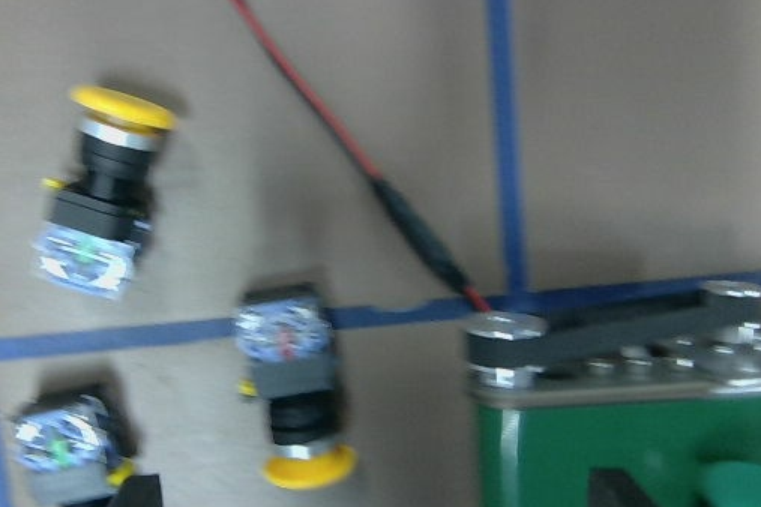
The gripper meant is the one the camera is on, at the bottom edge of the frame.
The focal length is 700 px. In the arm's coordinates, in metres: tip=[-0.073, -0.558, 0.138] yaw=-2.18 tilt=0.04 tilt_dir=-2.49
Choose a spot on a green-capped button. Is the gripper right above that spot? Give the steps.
Green-capped button: at (749, 494)
Where the gripper would land: (334, 339)
Gap right in the picture ≈ 0.142 m
Gap up in the picture ≈ -0.046 m
Picture right, in the arm's axes = (cos(yaw), sin(yaw)) = (cos(-2.18), sin(-2.18)) = (-0.572, -0.820)
Picture up, in the arm's axes = (-sin(yaw), cos(yaw)) = (0.820, -0.572)
Move = gap right * picture right + gap up * picture up = 0.142 * (-0.572, -0.820) + (-0.046) * (0.820, -0.572) = (-0.119, -0.090) m
Target = tip + move = (-0.073, -0.558) + (-0.119, -0.090) = (-0.192, -0.648) m
Length of the move = sqrt((-0.119)^2 + (-0.090)^2) = 0.149 m
Lined up (within 0.02 m)? 0.149 >= 0.02, so no
